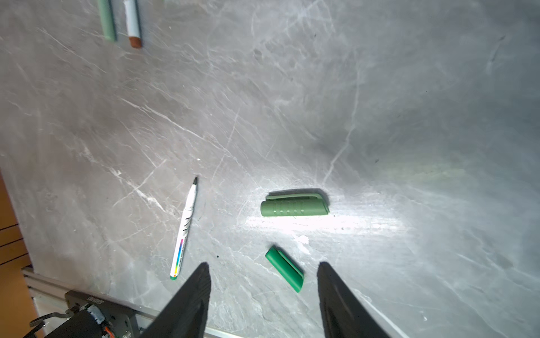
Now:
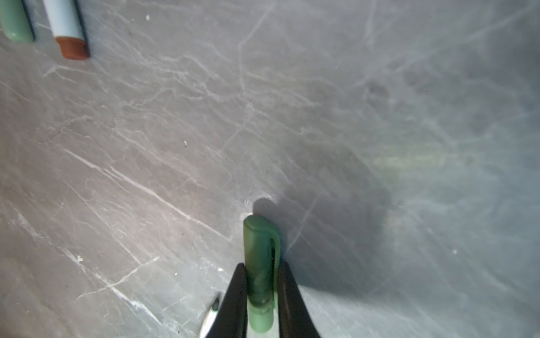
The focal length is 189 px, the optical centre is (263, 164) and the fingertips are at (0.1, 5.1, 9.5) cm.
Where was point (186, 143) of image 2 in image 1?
[183, 86]
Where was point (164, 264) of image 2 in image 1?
[169, 163]
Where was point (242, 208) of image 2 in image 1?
[209, 118]
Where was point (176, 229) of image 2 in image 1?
[177, 138]
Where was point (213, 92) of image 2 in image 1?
[196, 59]
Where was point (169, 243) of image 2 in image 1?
[173, 148]
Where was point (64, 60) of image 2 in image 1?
[129, 49]
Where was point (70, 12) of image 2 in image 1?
[136, 25]
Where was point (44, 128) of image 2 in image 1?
[112, 87]
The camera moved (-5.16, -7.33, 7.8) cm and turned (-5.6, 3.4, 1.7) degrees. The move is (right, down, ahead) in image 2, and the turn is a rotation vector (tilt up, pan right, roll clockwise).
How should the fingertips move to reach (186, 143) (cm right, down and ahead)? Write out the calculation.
Match in image 1: (183, 86)
Lens distortion: small, but non-square pixels can throw off triangulation
Depth by eye ≈ 8.6 cm
Right of the camera = (x - centre x) × depth / focal length = (186 - 263) × 8.6 / 189 = -3.5 cm
Down from the camera = (y - centre y) × depth / focal length = (143 - 164) × 8.6 / 189 = -1.0 cm
From the fingertips = (right, down, depth) - fingertips = (-3.5, -1.0, 8.6) - (0.1, 5.1, 9.5) = (-3.6, -6.1, -0.9) cm
Between the fingers? no
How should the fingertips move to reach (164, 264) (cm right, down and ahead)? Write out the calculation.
Match in image 1: (169, 163)
Lens distortion: small
With the camera's turn undone = (169, 163) rotated by (5.6, -3.4, -1.7) degrees = (154, 147)
Disparity in y = 147 - 264 = -117 px
Pixels from centre = 147 - 164 = -17 px
Depth = (focal length × move down - pixels from centre × move ahead) / disparity = (189 × (-7.33) - (-17) × 7.8) / (-117) = (-1385.37 - (-132.6)) / (-117) = -1252.77 / (-117) = 10.7 cm
Right of the camera ≈ -5.6 cm
Down from the camera ≈ 5.3 cm
From the fingertips = (right, down, depth) - fingertips = (-5.6, 5.3, 10.7) - (0.1, 5.1, 9.5) = (-5.7, 0.2, 1.2) cm
Between the fingers? no
